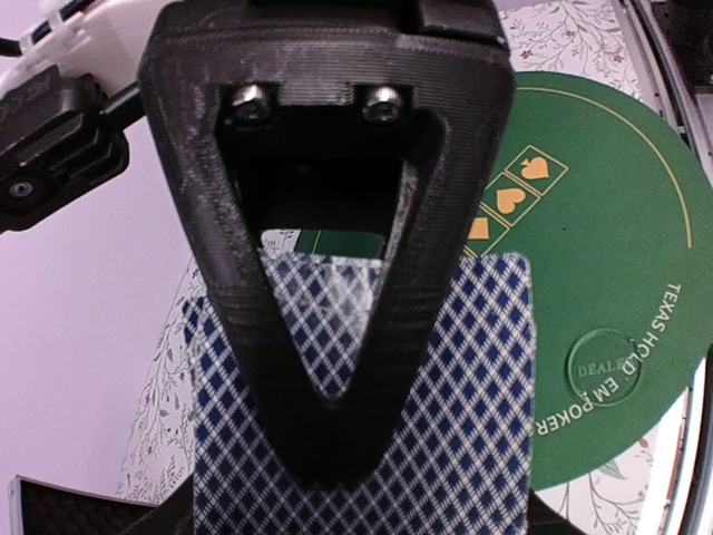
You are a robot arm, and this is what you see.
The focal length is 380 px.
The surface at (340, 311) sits 6.6 cm from the camera.
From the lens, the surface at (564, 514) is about 20.8 cm away.
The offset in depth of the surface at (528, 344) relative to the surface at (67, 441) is -39.1 cm.
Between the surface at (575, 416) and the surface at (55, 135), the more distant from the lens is the surface at (575, 416).
